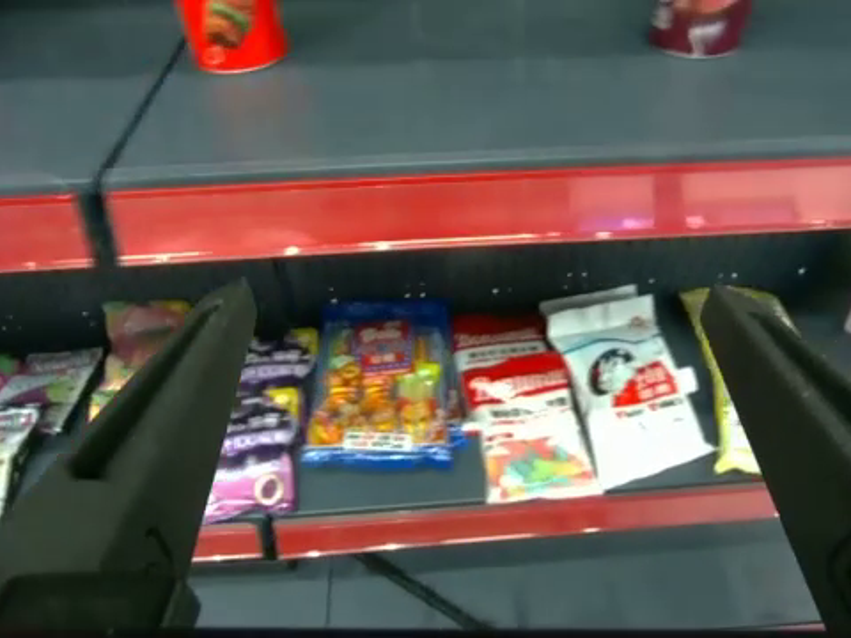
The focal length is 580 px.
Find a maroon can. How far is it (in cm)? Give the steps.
Location: (697, 25)
Edge pixels: (649, 29), (741, 29)
Apparent size = 741 - 649 = 92 px
Actual size ~ 6.1 cm
Distance = focal length * actual size / apparent size = 580 * 6.1 / 92 = 38.5 cm
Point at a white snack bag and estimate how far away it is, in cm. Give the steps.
Location: (630, 383)
Edge pixels: (603, 304), (662, 471)
Apparent size = sqrt((662 - 603)**2 + (471 - 304)**2) = 177 px
Actual size ~ 20.8 cm
Distance = focal length * actual size / apparent size = 580 * 20.8 / 177 = 68.2 cm
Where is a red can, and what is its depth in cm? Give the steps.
Location: (236, 36)
Edge pixels: (187, 36), (284, 36)
Apparent size = 284 - 187 = 97 px
Actual size ~ 6.6 cm
Distance = focal length * actual size / apparent size = 580 * 6.6 / 97 = 39.5 cm
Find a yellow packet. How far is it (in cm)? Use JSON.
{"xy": [736, 458], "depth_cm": 62.9}
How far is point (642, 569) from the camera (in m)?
0.95
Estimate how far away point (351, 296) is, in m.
0.77
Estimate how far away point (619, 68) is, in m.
0.40
